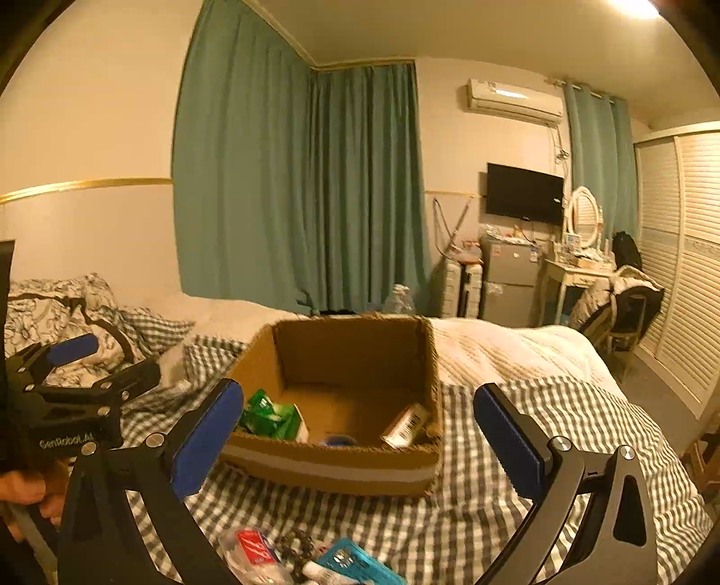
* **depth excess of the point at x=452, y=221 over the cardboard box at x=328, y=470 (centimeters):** 187.9
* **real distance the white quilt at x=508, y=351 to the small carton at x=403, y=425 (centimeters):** 35.7
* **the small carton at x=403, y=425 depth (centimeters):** 26.5
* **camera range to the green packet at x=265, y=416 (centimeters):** 31.2
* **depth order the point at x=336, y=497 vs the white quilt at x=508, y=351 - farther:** white quilt at x=508, y=351
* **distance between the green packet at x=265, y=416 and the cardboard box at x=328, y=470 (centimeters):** 11.1
